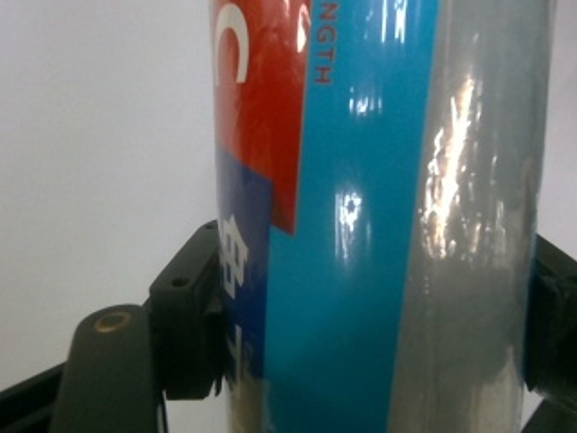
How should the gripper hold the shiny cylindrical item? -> Firmly but gently, without crushing it.
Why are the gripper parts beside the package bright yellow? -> They aren't yellow; the gripper parts are black.
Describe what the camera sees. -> A shiny cylindrical package stands upright close to the camera, with dark gripper parts on either side of it. Its surface has coloured printed areas and a silvery grey section with bright reflections. The background is a plain, pale surface.
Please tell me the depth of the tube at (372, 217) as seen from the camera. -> Roughly 5.6 cm
